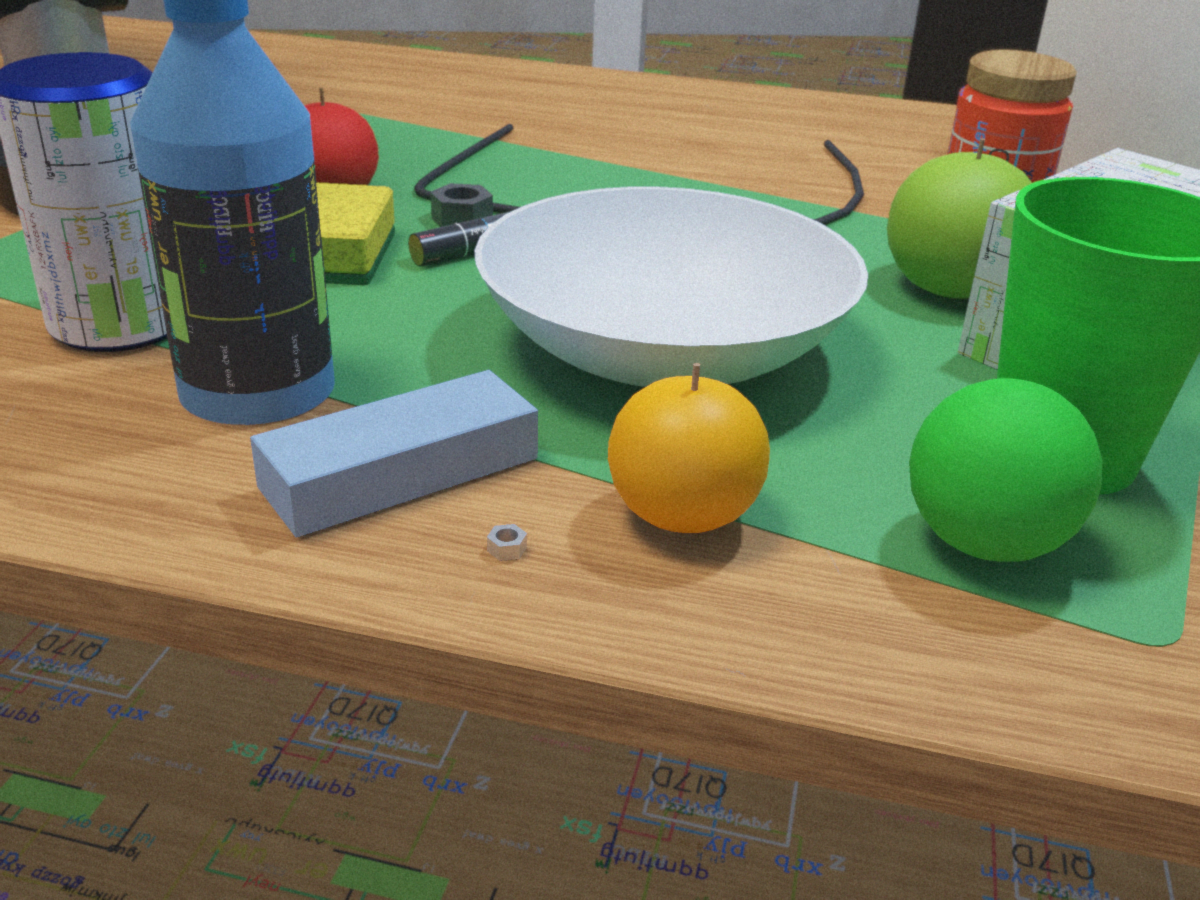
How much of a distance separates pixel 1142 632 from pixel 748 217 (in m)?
0.299

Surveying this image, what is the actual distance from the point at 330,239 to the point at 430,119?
0.967ft

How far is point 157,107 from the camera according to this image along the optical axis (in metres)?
0.442

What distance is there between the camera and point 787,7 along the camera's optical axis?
371.4 cm

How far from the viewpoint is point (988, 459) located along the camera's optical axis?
15.89 inches

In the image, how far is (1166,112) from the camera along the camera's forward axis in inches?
26.52

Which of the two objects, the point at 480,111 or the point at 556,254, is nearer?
the point at 556,254

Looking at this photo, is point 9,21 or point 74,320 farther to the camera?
point 9,21

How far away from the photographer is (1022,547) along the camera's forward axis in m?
0.413

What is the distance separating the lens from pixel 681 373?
49.5cm

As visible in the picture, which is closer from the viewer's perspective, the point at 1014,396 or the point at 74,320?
the point at 1014,396

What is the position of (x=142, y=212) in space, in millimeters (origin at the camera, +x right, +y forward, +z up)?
(-203, 526, 105)

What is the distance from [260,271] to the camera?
0.469 m

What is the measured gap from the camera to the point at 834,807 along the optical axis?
3.702ft

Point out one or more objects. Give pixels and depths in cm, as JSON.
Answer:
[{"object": "nut", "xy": [460, 203], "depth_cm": 68.3}, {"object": "ball", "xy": [1005, 470], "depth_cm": 40.1}]

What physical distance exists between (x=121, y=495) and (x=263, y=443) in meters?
0.062

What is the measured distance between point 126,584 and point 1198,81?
0.603 m

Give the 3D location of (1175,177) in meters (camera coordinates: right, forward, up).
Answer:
(0.281, 0.580, 0.133)
